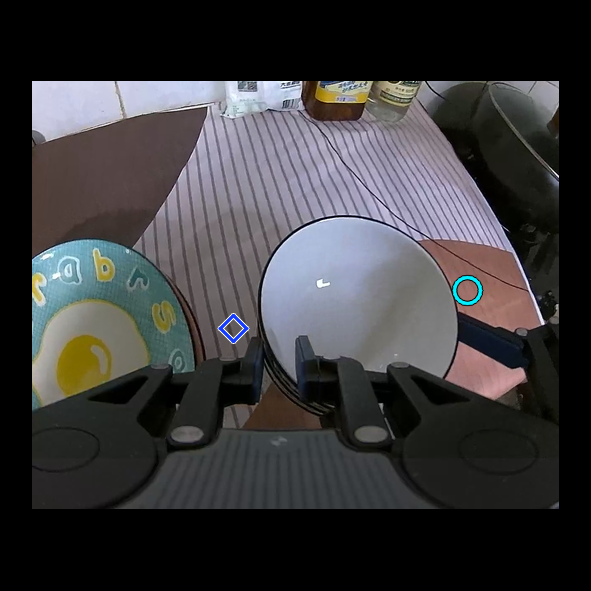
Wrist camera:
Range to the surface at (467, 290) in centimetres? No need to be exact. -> 33cm
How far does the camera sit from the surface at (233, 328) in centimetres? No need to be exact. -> 27cm
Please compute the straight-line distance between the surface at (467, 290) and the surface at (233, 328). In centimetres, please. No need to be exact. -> 26cm
